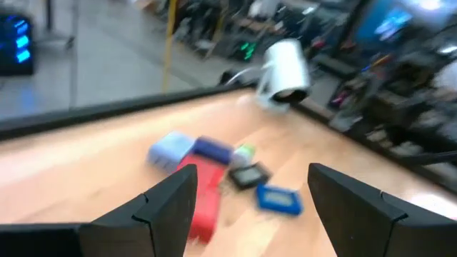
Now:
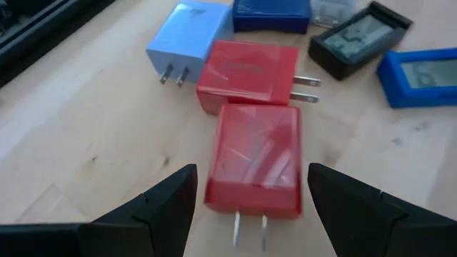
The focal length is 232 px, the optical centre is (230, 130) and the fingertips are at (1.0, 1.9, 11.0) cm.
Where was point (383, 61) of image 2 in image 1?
[257, 188]
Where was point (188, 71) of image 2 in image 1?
[169, 164]
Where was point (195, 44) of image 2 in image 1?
[176, 153]
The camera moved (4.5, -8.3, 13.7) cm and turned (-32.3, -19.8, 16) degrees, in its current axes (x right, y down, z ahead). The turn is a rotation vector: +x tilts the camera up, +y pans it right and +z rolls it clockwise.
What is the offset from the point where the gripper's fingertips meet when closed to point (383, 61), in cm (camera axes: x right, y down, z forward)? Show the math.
Match in image 1: (257, 188)
Lens distortion: small, but there's too little parallax to triangulate reliably
Depth by eye ≈ 15.3 cm
Right of the camera ≈ 10.3 cm
Down from the camera ≈ -4.7 cm
Offset = (right, down, depth) - fingertips = (10.3, -4.7, 15.3) - (1.0, 1.9, 11.0) = (9.3, -6.6, 4.3) cm
Between the fingers? no
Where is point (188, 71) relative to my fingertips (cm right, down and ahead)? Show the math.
Match in image 1: (169, 164)
Lens distortion: small
Without the rotation = (169, 164) rotated by (32.3, 19.8, -16) degrees = (243, 33)
Parallax in x = 243 - 188 = 55 px
Pixels from centre = 243 - 230 = 13 px
Depth = (focal length × move right - pixels from centre × move ahead) / parallax = (232 × 4.5 - 13 × 13.7) / 55 = (1044 - 178.1) / 55 = 865.9 / 55 = 15.7 cm
Right of the camera = (x - centre x) × depth / focal length = (188 - 230) × 15.7 / 232 = -2.8 cm
Down from the camera = (y - centre y) × depth / focal length = (71 - 130) × 15.7 / 232 = -4.0 cm
Offset = (right, down, depth) - fingertips = (-2.8, -4.0, 15.7) - (1.0, 1.9, 11.0) = (-3.8, -5.9, 4.7) cm
Between the fingers? no
